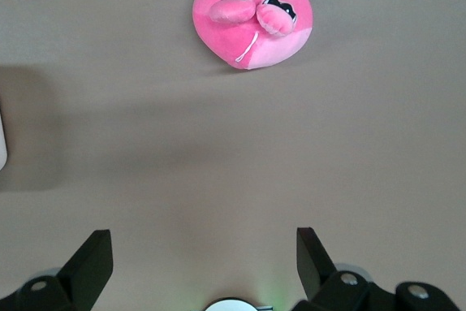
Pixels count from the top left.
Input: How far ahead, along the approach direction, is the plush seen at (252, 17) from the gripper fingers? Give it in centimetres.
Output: 27.8 cm.
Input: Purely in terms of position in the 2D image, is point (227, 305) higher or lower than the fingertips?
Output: Lower.
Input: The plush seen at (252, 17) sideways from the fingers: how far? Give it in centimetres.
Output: Right: 5.1 cm.
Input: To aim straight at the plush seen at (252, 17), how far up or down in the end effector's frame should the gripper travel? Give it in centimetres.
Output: Up: 16.6 cm.
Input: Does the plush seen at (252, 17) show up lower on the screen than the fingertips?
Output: No.
